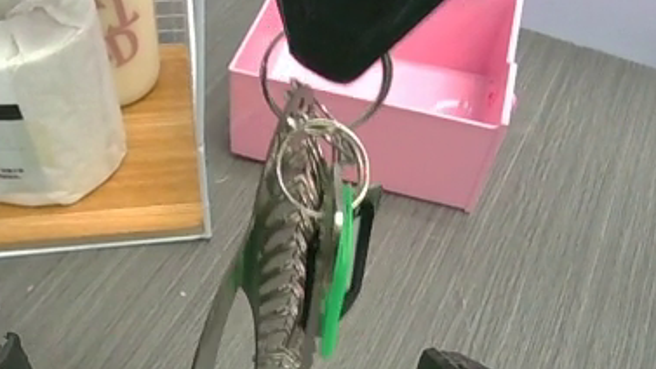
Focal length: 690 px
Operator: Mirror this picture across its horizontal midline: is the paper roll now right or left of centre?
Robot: left
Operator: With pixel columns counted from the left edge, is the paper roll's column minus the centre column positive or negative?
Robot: negative
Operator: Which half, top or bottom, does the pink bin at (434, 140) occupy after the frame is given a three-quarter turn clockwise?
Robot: top
